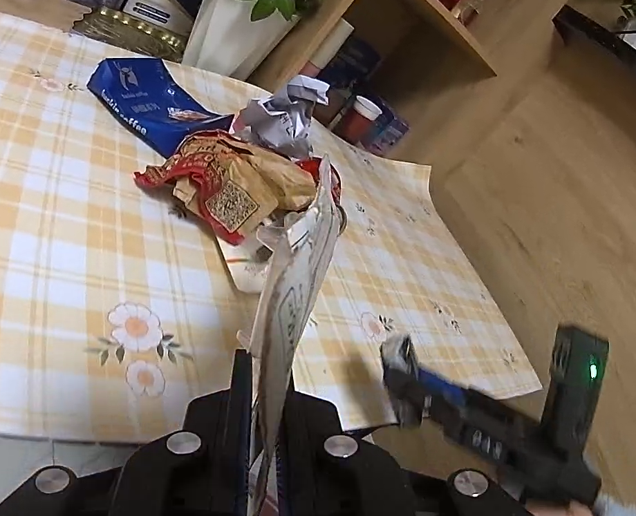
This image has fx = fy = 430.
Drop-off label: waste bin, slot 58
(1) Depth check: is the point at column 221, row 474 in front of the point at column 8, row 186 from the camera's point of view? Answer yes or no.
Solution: yes
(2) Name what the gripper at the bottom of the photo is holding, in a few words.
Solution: A flat, whitish wrapper
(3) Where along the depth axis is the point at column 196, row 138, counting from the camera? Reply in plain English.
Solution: I'd estimate 0.38 meters.
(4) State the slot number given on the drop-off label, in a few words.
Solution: Slot 58
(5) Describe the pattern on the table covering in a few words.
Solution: Yellow and white plaid with flowers
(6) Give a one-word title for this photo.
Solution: Cleanup
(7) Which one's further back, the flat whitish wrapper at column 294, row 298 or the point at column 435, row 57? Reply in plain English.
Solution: The point at column 435, row 57 is further.
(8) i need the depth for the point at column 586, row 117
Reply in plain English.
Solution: 0.79 meters, roughly.
